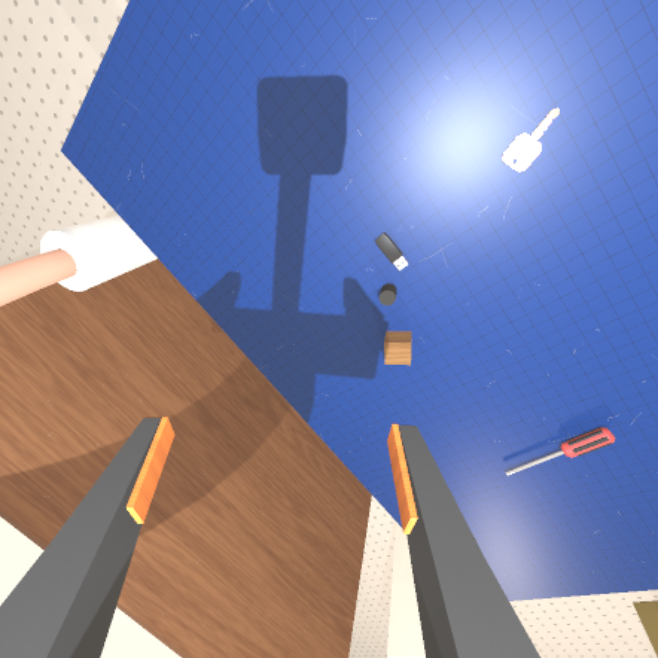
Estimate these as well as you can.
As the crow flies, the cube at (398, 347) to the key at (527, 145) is 22.0 cm.
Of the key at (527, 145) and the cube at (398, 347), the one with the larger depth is the cube.
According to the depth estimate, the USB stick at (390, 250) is 39.3 cm from the camera.
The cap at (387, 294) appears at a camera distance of 39.7 cm.
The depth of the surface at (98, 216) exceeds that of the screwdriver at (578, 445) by 92.2 cm.
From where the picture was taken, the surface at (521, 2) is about 30.1 cm away.
